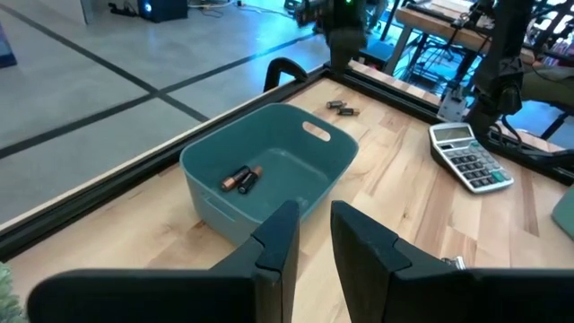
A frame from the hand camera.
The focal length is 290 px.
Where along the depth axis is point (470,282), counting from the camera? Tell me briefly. Looking through the camera, point (470,282) is about 0.036 m away.
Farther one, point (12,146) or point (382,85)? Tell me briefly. Between point (12,146) and point (382,85), the more distant from the lens is point (12,146).
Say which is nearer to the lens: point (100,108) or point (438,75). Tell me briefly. Of point (100,108) and point (438,75), the one in front from the camera's view is point (100,108).
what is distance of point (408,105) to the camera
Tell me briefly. The range from the camera to point (408,105) is 0.675 m.
